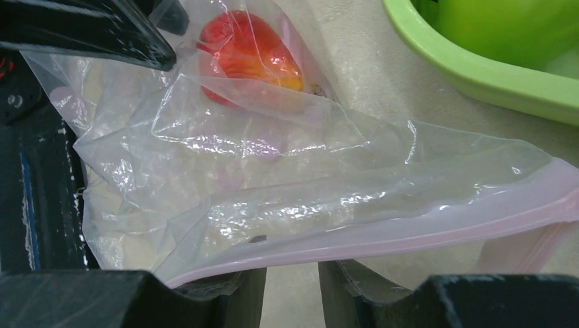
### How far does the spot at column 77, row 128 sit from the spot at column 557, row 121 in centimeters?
36.3

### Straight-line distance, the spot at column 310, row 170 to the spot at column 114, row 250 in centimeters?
18.5

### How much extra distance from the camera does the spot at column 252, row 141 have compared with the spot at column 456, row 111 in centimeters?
3.7

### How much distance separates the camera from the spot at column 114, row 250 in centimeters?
24.9

